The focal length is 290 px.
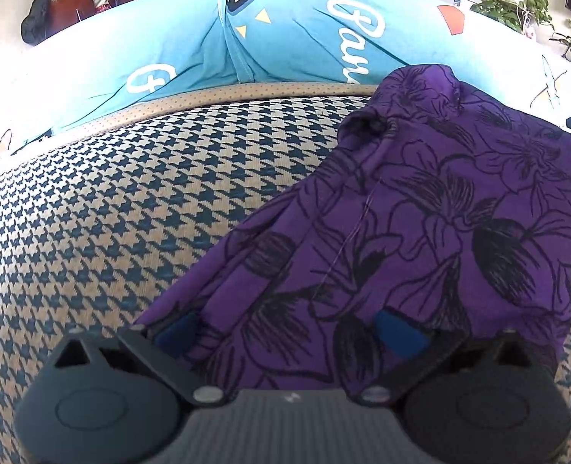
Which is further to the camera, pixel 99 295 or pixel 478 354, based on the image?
pixel 99 295

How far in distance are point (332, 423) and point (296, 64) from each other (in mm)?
385

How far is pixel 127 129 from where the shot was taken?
11.96 inches

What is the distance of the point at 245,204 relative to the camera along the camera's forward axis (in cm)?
21.0

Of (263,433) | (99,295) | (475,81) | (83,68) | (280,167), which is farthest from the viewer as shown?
(475,81)

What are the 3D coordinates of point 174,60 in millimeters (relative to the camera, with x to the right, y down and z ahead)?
(-147, -228, 306)

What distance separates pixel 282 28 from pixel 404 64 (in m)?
0.18

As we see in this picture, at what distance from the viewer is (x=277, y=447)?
0.04 m

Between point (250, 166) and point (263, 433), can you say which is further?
point (250, 166)

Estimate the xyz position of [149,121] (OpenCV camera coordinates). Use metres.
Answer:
(-0.173, -0.142, 0.313)

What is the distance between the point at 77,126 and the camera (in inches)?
12.34

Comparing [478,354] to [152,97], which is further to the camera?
[152,97]

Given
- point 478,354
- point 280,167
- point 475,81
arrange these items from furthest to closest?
point 475,81, point 280,167, point 478,354

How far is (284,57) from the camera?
0.32 m

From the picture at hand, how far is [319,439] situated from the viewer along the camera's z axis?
0.04 metres

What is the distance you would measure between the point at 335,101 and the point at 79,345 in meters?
0.34

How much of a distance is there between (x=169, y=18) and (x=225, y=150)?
231 millimetres

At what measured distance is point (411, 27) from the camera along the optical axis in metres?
0.31

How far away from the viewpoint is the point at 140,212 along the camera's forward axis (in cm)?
20.9

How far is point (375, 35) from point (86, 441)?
0.45 m

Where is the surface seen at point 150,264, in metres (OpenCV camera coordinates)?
(-0.093, 0.021, 0.179)

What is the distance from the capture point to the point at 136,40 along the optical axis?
0.28m

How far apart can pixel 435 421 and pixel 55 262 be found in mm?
264
